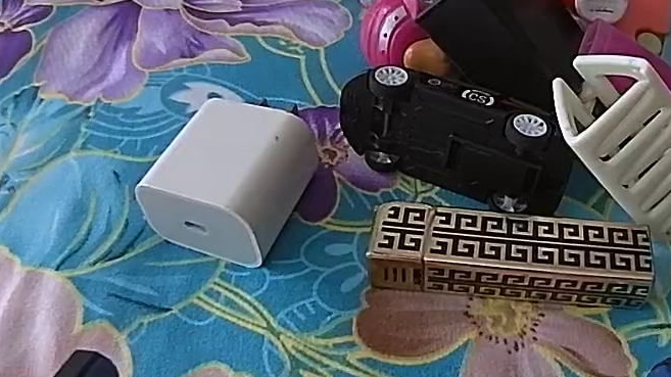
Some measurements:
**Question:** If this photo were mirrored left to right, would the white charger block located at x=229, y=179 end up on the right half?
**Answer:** yes

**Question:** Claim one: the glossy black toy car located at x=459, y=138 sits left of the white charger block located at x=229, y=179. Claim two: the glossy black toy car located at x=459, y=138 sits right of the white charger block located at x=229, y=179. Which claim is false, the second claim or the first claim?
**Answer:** the first claim

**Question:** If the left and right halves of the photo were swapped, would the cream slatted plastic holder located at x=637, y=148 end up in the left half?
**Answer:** yes

